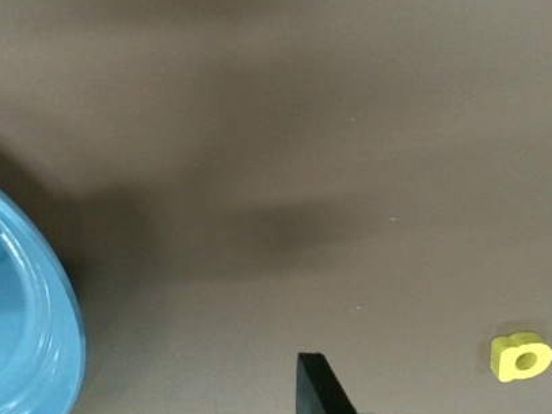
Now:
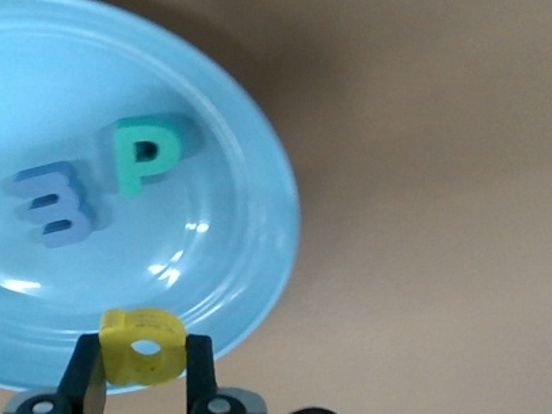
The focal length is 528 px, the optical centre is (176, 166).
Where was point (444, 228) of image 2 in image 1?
[243, 353]
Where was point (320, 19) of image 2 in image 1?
[118, 157]
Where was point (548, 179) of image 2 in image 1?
[335, 319]
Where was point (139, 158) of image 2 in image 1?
out of view
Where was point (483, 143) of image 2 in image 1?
[274, 281]
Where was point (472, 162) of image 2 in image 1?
[265, 296]
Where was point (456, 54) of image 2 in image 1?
[244, 202]
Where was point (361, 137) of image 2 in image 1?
[160, 264]
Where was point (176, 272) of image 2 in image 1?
out of view
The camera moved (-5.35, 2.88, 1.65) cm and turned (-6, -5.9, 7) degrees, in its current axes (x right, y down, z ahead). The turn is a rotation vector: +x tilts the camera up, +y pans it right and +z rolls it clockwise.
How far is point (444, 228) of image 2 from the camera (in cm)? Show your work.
In image 1: (243, 353)
Lens distortion: small
With the camera's turn undone = (243, 353) rotated by (6, 5.9, -7) degrees = (315, 283)
Parallax in x = 315 − 444 = -129 px
Pixels from centre = 315 − 176 = 139 px
Depth = (focal length × move right − pixels from centre × move ahead) ÷ parallax = (528 × (-5.35) − 139 × 1.65) ÷ (-129) = (-2824.8 − 229.35) ÷ (-129) = -3054.15 ÷ (-129) = 23.7 cm
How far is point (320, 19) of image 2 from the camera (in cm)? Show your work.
In image 1: (118, 157)
Lens distortion: small
With the camera's turn undone = (118, 157) rotated by (6, 5.9, -7) degrees = (168, 106)
Parallax in x = 168 − 320 = -152 px
Pixels from centre = 168 − 176 = -8 px
Depth = (focal length × move right − pixels from centre × move ahead) ÷ parallax = (528 × (-5.35) − (-8) × 1.65) ÷ (-152) = (-2824.8 − (-13.2)) ÷ (-152) = -2811.6 ÷ (-152) = 18.5 cm
